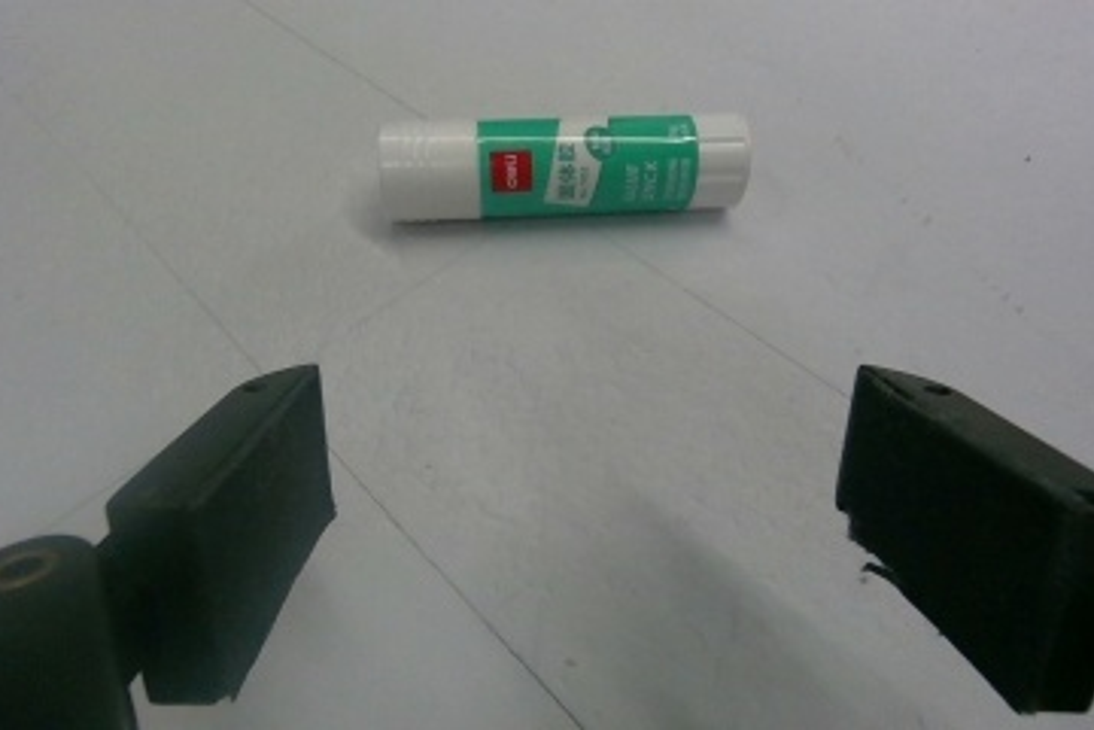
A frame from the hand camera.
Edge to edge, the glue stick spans 2.4 centimeters.
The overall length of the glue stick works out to 9.5 centimeters.
